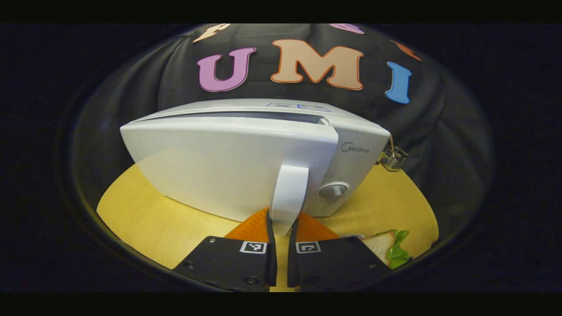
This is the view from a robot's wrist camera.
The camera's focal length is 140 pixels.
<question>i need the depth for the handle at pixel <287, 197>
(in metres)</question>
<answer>That's 0.10 metres.</answer>
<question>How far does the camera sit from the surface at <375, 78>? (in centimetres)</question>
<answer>Roughly 39 centimetres from the viewpoint.</answer>
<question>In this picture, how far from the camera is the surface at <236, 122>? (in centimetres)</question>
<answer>Depth: 10 centimetres.</answer>
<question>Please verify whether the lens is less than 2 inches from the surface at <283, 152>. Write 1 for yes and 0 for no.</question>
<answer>0</answer>
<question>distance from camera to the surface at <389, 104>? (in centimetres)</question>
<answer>Approximately 45 centimetres.</answer>
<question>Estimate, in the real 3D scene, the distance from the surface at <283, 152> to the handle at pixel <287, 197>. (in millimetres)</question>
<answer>About 39 millimetres, straight-line.</answer>
